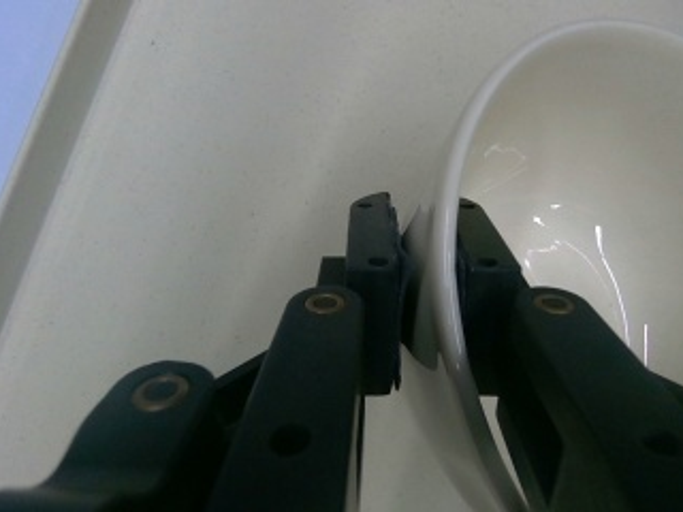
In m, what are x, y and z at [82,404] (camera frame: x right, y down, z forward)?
(-0.084, 0.048, 0.158)

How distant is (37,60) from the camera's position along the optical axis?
0.167 m

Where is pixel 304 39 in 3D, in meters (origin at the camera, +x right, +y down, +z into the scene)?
(-0.013, -0.076, 0.163)

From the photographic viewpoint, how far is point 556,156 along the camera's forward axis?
0.119 meters

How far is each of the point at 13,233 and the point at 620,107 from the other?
177mm

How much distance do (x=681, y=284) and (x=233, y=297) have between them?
0.137 metres

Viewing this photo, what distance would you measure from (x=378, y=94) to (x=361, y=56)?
0.015 metres

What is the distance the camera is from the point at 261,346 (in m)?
0.158

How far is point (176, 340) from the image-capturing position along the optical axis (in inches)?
6.23

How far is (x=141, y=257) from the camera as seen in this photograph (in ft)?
0.525

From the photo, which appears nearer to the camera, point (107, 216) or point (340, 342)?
point (340, 342)

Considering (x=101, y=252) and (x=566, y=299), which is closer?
(x=566, y=299)

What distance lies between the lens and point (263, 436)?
0.052 metres

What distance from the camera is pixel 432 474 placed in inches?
6.06

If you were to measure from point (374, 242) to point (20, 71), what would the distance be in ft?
0.500

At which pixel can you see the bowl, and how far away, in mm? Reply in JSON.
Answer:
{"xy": [664, 193], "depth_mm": 115}

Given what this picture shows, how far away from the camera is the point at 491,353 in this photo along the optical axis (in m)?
0.074

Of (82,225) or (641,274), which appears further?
(82,225)
